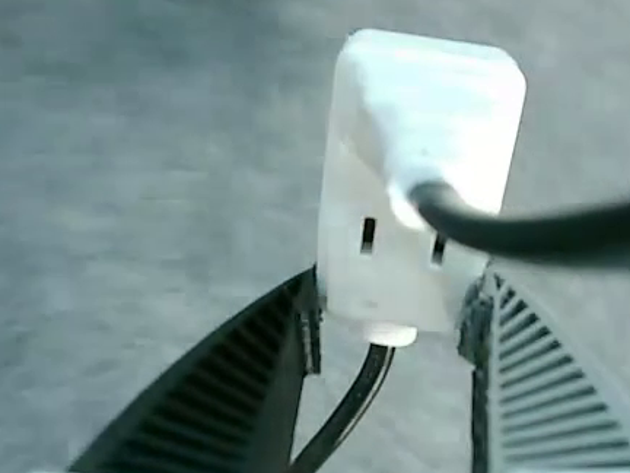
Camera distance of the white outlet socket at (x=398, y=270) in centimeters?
The depth at the white outlet socket at (x=398, y=270) is 12.6 centimetres.
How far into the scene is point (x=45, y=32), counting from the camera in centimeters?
Point (x=45, y=32) lies at roughly 28.1 centimetres from the camera.
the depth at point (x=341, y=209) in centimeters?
The camera sees point (x=341, y=209) at a depth of 12.3 centimetres.
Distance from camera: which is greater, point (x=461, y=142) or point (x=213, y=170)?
Of point (x=461, y=142) and point (x=213, y=170), the one farther from the camera is point (x=213, y=170).
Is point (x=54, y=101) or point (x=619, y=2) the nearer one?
Point (x=54, y=101) and point (x=619, y=2) differ in depth, and the closer of them is point (x=619, y=2).
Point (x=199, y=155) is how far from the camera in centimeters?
The estimated depth of point (x=199, y=155) from the camera is 27.4 centimetres.
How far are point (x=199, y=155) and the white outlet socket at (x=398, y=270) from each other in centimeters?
A string stretched from point (x=199, y=155) to the white outlet socket at (x=398, y=270) would measure 16.6 centimetres.
